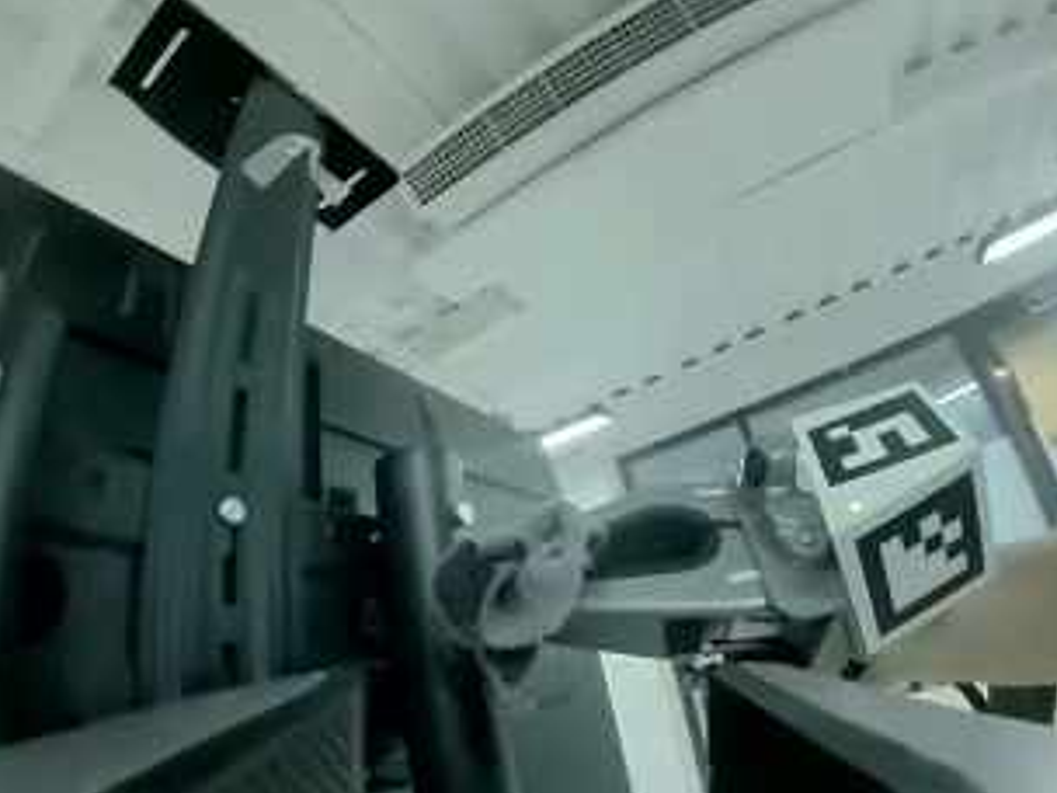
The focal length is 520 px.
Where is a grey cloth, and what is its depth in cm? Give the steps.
Position in the image: (509, 596)
Opposite edges: (462, 642), (573, 508)
Apparent size = sqrt((573 - 462)^2 + (642 - 508)^2) = 174 px
True size ≈ 7.1 cm
Depth = focal length * true size / apparent size = 520 * 7.1 / 174 = 21.2 cm
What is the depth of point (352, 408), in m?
0.456
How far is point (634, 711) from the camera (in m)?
3.258
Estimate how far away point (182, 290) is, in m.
0.350
